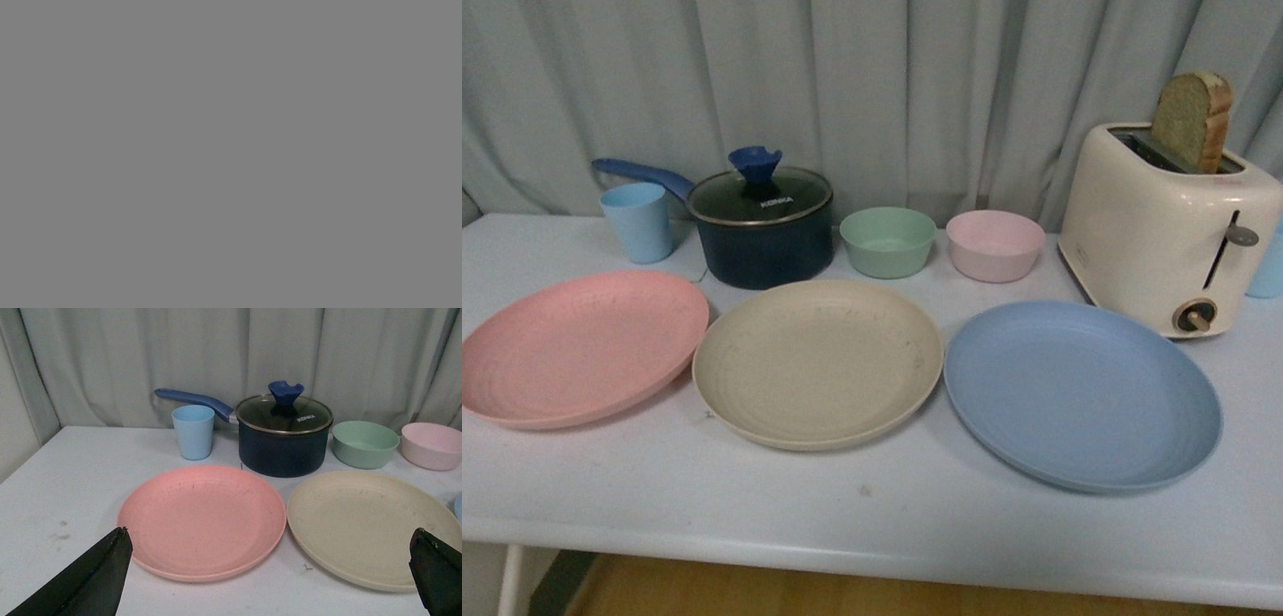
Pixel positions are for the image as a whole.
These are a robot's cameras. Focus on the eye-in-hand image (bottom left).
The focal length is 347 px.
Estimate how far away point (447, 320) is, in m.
0.59
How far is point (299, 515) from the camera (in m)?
0.48
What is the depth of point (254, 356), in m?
0.63
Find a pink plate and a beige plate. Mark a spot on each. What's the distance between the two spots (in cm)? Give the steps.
Pink plate: pixel (202, 519), depth ~ 48.9 cm
Beige plate: pixel (375, 526), depth ~ 47.4 cm
Difference across the image ~ 24.0 cm
Depth difference = 48.9 - 47.4 = 1.5 cm
Total distance = sqrt(difference across the image**2 + depth difference**2) = sqrt(24.0**2 + 1.5**2) = 24.0 cm
